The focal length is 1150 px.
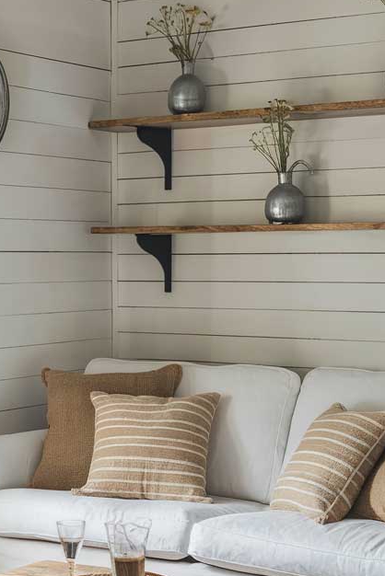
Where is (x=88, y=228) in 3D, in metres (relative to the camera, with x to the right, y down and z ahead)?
(-0.42, -0.24, 4.62)

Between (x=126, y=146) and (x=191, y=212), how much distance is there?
0.43m

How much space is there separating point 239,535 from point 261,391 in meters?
0.78

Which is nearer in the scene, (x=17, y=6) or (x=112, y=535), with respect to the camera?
(x=112, y=535)

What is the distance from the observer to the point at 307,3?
13.7 feet

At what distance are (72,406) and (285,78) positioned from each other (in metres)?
1.42

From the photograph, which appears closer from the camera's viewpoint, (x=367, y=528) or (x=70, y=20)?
(x=367, y=528)

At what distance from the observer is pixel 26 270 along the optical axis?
4.32 m

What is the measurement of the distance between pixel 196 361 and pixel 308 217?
745mm

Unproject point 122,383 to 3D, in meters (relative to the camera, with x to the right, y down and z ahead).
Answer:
(-0.25, 0.34, 4.07)

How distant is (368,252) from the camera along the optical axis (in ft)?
13.3

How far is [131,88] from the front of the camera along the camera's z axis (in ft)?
15.3

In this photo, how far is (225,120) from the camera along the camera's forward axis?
424 cm

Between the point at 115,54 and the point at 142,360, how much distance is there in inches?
48.8

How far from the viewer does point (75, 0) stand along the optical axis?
14.9ft

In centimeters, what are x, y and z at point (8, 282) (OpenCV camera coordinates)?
(-68, -2, 424)

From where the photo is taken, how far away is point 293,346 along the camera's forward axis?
423 cm

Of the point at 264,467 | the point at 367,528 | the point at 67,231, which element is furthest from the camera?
the point at 67,231

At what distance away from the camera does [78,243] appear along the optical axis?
4.57 meters

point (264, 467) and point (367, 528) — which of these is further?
point (264, 467)

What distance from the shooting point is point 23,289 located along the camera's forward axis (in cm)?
431

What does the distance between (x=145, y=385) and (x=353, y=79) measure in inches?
51.0

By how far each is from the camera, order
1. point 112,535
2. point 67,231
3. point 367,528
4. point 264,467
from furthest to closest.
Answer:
point 67,231 > point 264,467 > point 367,528 > point 112,535
